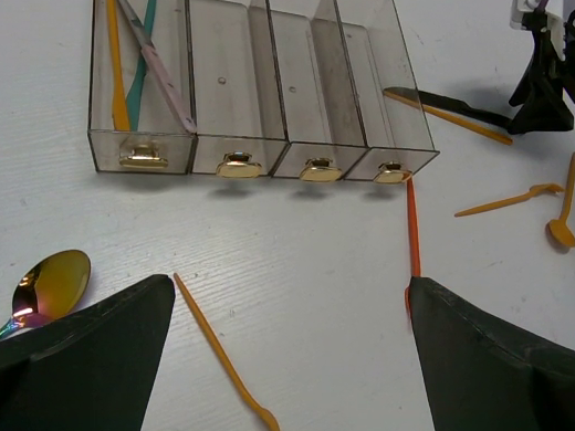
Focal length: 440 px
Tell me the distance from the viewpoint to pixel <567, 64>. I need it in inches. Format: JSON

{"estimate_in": 18.3}

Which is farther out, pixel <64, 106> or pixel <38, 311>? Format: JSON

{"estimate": "pixel <64, 106>"}

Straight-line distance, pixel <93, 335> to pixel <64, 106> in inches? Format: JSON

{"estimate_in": 14.3}

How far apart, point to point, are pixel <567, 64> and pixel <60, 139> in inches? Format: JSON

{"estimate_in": 20.4}

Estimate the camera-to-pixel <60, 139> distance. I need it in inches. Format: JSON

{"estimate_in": 15.2}

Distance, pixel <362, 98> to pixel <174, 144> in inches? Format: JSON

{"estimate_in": 9.9}

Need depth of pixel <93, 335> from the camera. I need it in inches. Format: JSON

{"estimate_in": 3.8}

